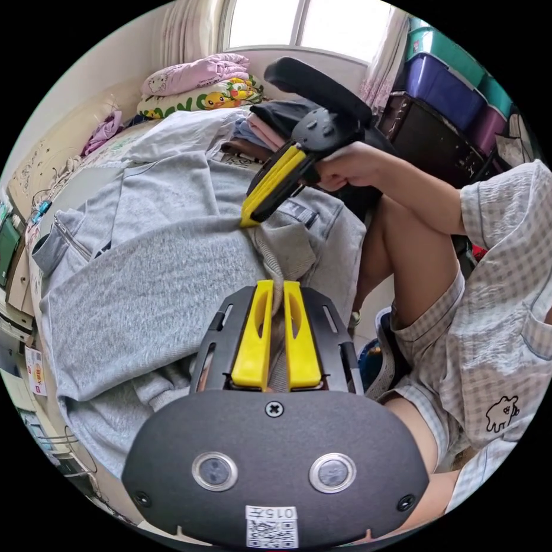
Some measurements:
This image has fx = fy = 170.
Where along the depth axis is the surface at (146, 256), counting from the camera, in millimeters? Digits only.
212
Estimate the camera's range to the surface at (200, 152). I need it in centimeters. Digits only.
33.0
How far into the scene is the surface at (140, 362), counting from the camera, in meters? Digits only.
0.123
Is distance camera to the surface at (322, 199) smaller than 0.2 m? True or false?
False
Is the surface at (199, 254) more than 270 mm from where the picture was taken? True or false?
False
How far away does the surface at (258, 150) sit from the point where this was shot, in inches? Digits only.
15.3
